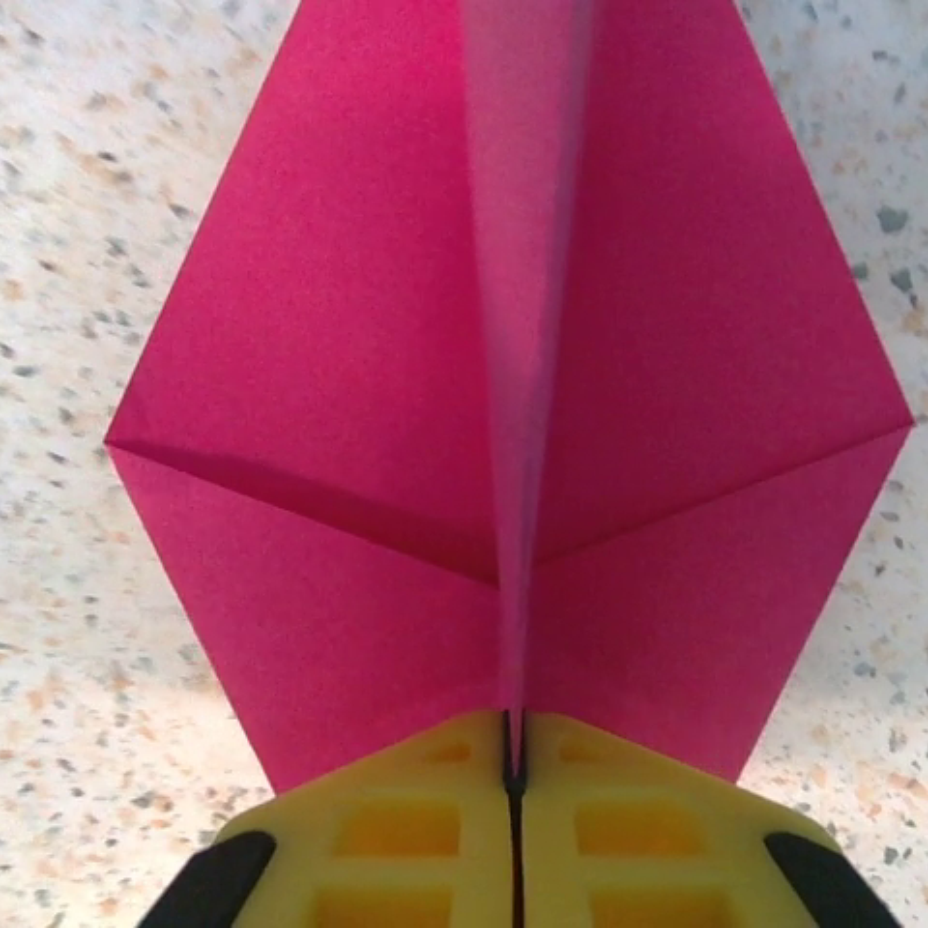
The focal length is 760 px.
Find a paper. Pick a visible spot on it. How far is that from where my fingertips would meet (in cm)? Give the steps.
Where the fingertips would meet: at (516, 752), depth ≈ 9.3 cm
Paper: at (513, 414), depth ≈ 8.9 cm
Forward = object depth - fingertip depth = 8.9 - 9.3 = -0.4 cm
Right of the fingertips ≈ 0.0 cm
Down from the fingertips ≈ -4.1 cm
Straight-line distance = √(forward² + right² + down²) = √((-0.4)² + 0.0² + (-4.1)²) = 4.1 cm
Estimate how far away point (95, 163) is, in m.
0.12
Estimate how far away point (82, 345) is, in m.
0.12
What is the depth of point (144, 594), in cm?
11.7
